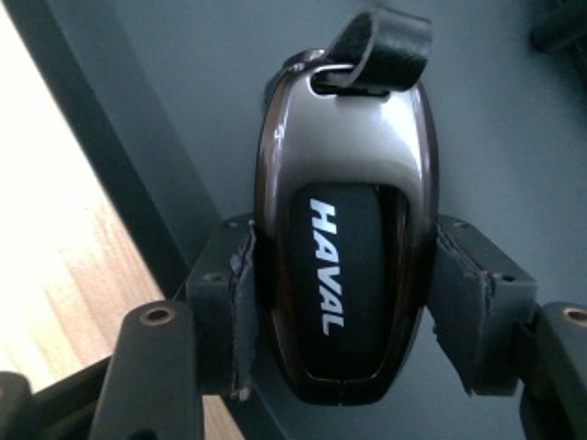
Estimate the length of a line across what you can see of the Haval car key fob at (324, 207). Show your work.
Physical span ≈ 3.5 cm
Endpoints: (257, 207), (435, 207)
Span in pixels = 435 − 257 = 178 px
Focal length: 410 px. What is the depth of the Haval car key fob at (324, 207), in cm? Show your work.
Distance from the camera = focal length × physical span / span in pixels = 410 × 3.5 / 178 = 8.1 cm
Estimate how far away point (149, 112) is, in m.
0.13
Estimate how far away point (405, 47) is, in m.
0.06
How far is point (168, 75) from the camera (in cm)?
12.9
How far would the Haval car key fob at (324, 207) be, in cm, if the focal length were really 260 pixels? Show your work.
Distance from the camera = focal length × physical span / span in pixels = 260 × 3.5 / 178 = 5.1 cm
